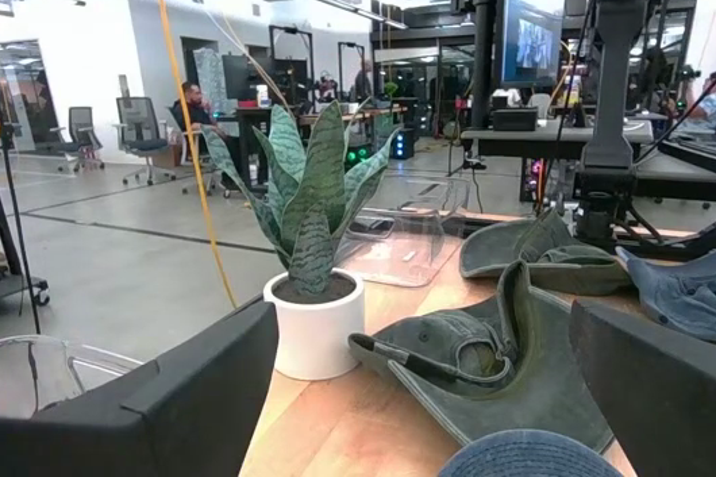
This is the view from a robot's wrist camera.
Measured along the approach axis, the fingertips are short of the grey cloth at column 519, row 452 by 10.9 centimeters.
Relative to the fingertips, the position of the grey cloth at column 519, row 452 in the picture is lower.
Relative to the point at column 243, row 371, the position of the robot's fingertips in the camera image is higher.
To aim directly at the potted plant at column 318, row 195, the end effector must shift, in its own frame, down.
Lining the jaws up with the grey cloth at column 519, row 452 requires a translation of 7.6 centimeters to the right and 15.8 centimeters down.
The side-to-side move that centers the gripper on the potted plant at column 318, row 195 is 5.9 centimeters to the left.
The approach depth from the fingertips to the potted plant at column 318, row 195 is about 24.5 centimeters.
